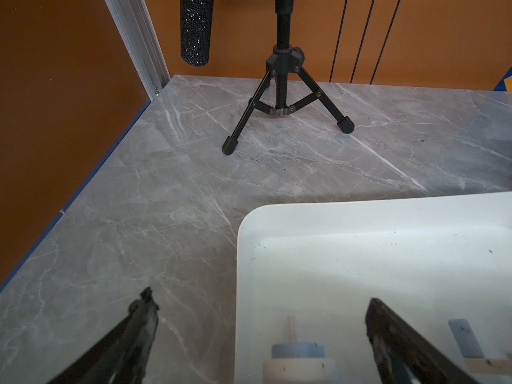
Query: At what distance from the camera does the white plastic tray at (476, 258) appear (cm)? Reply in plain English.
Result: The depth is 18.7 cm.
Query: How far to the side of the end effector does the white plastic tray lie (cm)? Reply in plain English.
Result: 18.5 cm to the right, more or less.
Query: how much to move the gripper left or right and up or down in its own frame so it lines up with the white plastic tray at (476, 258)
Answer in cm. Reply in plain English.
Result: It's 18.5 cm to the right and 4.7 cm down.
